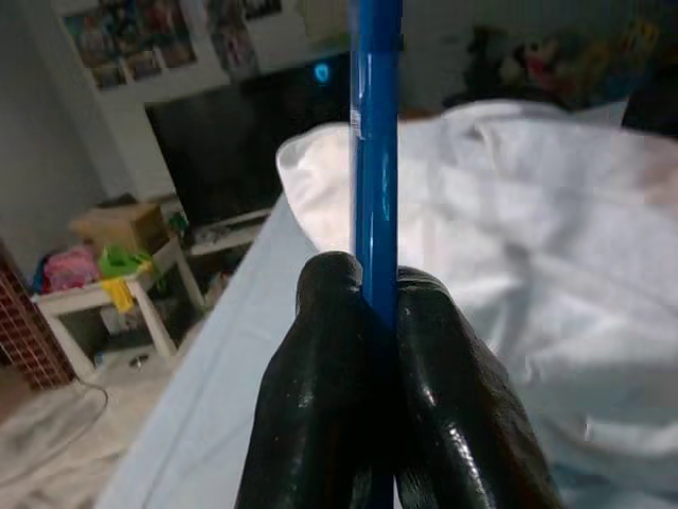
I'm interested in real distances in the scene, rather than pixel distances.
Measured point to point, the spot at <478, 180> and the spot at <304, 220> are 0.119 m apart.
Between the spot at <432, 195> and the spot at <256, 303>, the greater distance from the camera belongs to the spot at <256, 303>.
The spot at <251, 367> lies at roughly 0.258 m from the camera.
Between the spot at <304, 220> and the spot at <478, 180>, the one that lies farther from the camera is the spot at <304, 220>.
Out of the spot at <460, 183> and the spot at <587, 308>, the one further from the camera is the spot at <460, 183>.
